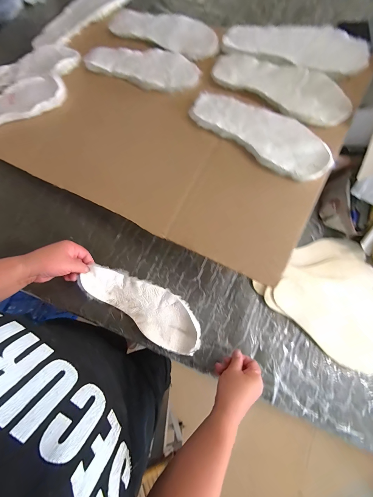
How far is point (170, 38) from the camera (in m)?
0.509
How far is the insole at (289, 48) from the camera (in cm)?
44.1
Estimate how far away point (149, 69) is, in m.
0.498
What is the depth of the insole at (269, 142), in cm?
41.9
